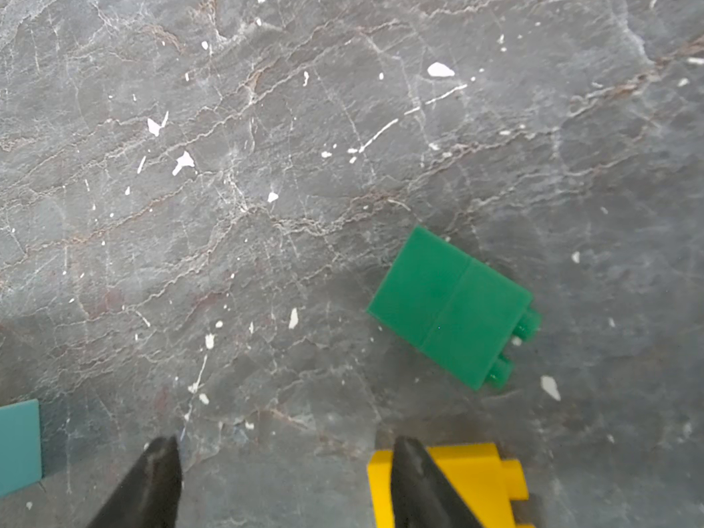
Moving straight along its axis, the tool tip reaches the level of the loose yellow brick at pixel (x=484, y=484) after 17 millimetres.
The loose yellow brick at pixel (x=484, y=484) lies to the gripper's right.
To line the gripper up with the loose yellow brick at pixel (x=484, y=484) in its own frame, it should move 54 millimetres to the right and 34 millimetres down.
